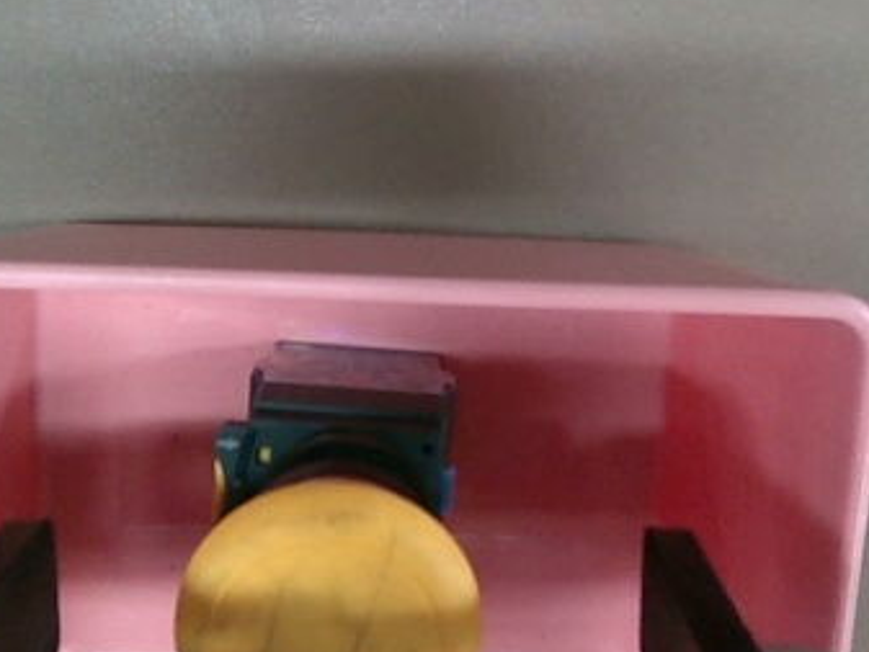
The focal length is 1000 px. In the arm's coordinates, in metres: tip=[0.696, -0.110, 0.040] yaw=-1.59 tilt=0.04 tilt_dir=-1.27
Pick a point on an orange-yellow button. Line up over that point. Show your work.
Orange-yellow button: at (328, 637)
Where the gripper would land: (358, 552)
Offset right in the picture ≈ -0.003 m
Offset up in the picture ≈ 0.009 m (as if seen from straight overhead; perspective puts the point's pixel below the landing spot)
Picture right, in the arm's axes = (cos(yaw), sin(yaw)) = (cos(-1.59), sin(-1.59)) = (-0.019, -1.000)
Picture up, in the arm's axes = (-sin(yaw), cos(yaw)) = (1.000, -0.019)
Move = offset right * picture right + offset up * picture up = -0.003 * (-0.019, -1.000) + 0.009 * (1.000, -0.019) = (0.009, 0.003) m
New position = tip + move = (0.696, -0.110) + (0.009, 0.003) = (0.705, -0.107) m
Distance to move = sqrt(0.009^2 + 0.003^2) = 0.009 m
Lined up before the move (within 0.02 m)? 0.009 < 0.02, so yes
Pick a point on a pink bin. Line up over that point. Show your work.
Pink bin: at (341, 277)
Where the gripper would land: (358, 552)
Offset right in the picture ≈ -0.001 m
Offset up in the picture ≈ 0.051 m
Picture right, in the arm's axes = (cos(yaw), sin(yaw)) = (cos(-1.59), sin(-1.59)) = (-0.019, -1.000)
Picture up, in the arm's axes = (-sin(yaw), cos(yaw)) = (1.000, -0.019)
Move = offset right * picture right + offset up * picture up = -0.001 * (-0.019, -1.000) + 0.051 * (1.000, -0.019) = (0.051, 0.000) m
New position = tip + move = (0.696, -0.110) + (0.051, 0.000) = (0.747, -0.110) m
Distance to move = sqrt(0.051^2 + 0.000^2) = 0.051 m
Lined up before the move (within 0.02 m)? 0.051 >= 0.02, so no
